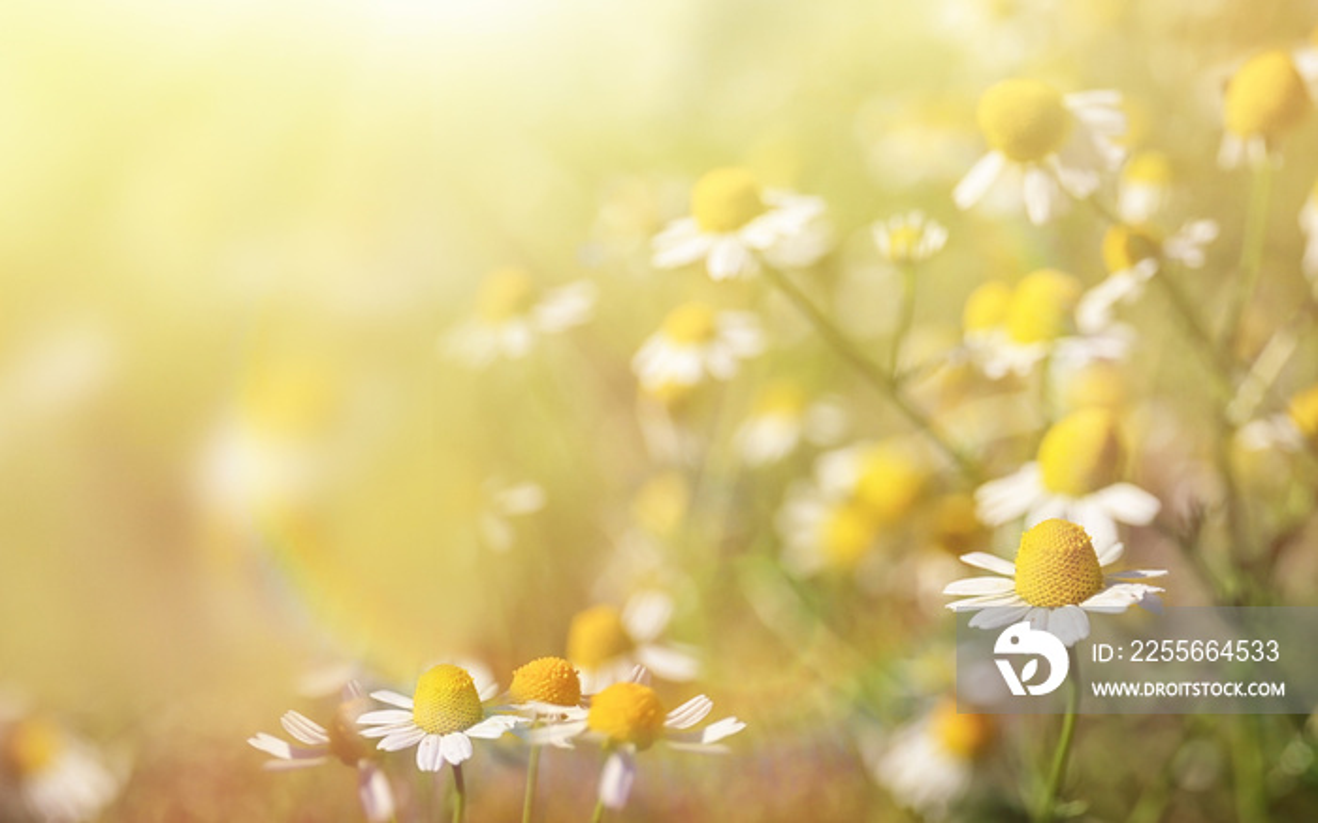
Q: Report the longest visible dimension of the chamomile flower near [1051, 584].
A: around 2.2cm
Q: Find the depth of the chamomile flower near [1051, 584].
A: around 14.4cm
